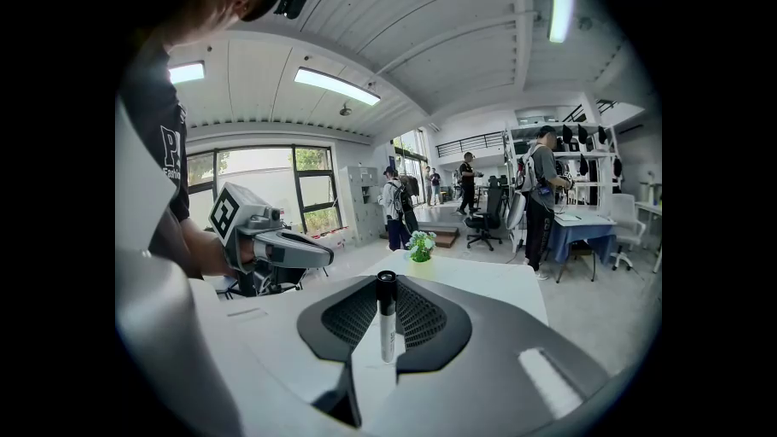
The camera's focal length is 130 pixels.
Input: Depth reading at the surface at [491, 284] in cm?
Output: 35 centimeters.
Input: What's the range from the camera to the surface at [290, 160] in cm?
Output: 234 centimeters.
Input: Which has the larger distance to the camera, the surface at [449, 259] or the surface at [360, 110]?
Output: The surface at [360, 110].
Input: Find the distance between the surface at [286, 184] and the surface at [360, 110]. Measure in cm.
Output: 221 centimeters.
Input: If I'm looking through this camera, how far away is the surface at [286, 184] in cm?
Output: 232 centimeters.
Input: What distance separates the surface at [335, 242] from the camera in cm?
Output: 271 centimeters.
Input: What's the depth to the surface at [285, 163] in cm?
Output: 227 centimeters.
